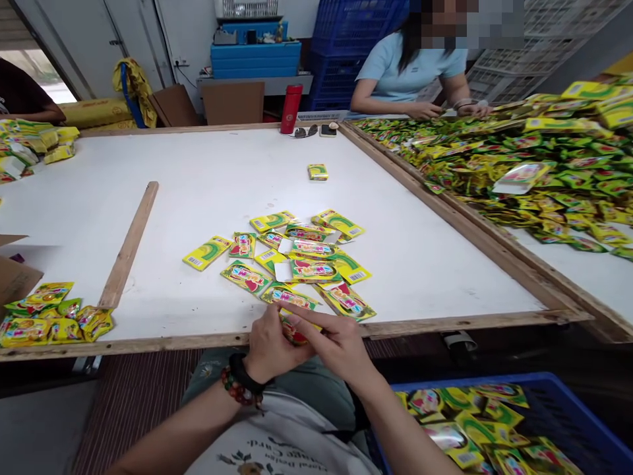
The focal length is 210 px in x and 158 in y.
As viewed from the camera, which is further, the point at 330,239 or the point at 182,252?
the point at 330,239

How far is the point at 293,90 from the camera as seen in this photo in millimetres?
836

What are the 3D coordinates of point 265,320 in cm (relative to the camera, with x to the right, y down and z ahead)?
(-6.6, 14.9, 27.5)

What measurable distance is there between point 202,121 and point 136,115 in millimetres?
813

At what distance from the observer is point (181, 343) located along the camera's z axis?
277 millimetres

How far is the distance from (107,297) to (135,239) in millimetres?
189

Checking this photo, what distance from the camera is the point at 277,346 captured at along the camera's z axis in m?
0.27

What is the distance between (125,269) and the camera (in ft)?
1.06

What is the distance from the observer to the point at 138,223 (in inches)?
16.13

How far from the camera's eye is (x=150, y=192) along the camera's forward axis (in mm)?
501

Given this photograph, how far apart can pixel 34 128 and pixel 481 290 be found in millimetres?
1400

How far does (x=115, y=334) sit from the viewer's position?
0.862ft

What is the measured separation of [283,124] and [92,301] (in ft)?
3.66

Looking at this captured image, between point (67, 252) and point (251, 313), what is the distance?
0.47 meters

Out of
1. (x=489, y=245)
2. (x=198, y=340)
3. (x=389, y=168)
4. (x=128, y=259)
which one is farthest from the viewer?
(x=389, y=168)

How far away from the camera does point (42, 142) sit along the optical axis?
1.408ft

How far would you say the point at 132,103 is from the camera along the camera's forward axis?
1.24m

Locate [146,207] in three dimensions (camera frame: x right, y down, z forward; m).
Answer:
(-0.454, -0.114, 0.452)

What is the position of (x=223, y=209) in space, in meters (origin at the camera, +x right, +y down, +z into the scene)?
(-0.255, -0.106, 0.544)

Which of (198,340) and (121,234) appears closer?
(198,340)

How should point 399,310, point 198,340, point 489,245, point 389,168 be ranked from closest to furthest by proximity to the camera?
1. point 198,340
2. point 399,310
3. point 489,245
4. point 389,168

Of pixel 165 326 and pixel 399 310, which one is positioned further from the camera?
pixel 399 310

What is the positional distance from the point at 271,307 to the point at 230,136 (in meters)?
1.00
